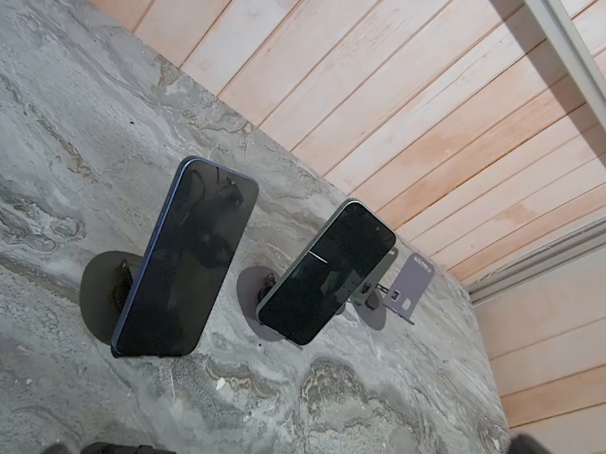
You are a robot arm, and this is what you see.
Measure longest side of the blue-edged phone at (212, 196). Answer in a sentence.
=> At full length, the blue-edged phone at (212, 196) measures close to 14.0 cm.
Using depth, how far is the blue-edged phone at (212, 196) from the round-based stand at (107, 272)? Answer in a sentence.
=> As the crow flies, the blue-edged phone at (212, 196) to the round-based stand at (107, 272) is 12.5 cm.
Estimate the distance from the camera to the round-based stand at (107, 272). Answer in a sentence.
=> The distance between the lens and the round-based stand at (107, 272) is 36.7 cm.
